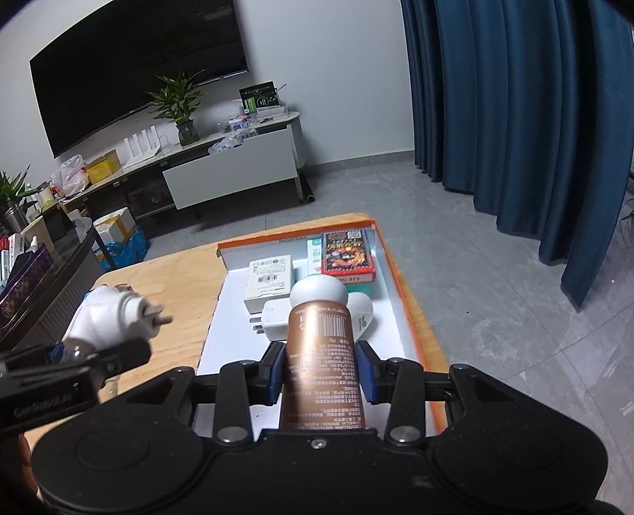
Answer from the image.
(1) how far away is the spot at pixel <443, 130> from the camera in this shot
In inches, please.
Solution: 50.6 in
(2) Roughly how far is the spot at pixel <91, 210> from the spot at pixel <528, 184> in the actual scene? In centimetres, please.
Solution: 210.1 cm
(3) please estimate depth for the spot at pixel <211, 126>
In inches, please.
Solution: 58.0 in
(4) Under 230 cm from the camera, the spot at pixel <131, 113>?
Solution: yes
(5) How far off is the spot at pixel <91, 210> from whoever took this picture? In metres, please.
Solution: 1.264 m
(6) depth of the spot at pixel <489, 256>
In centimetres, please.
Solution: 93.9 cm
